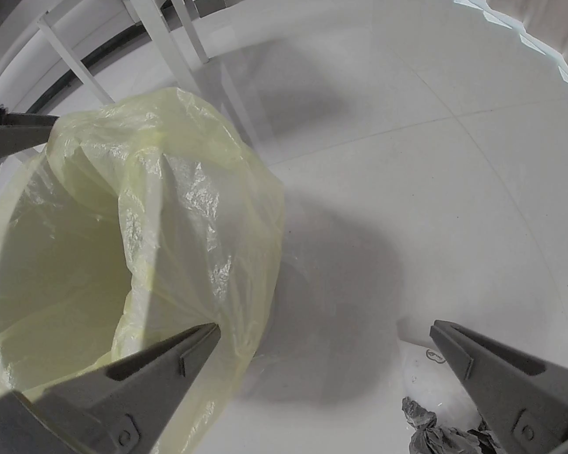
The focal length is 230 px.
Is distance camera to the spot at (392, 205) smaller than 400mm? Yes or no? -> Yes.
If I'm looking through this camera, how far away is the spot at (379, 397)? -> I'd say 22.1cm.
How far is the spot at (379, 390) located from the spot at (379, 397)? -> That's roughly 0.9cm.
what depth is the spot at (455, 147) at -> Looks like 30.7cm.
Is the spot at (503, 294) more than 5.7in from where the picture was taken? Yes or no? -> Yes.
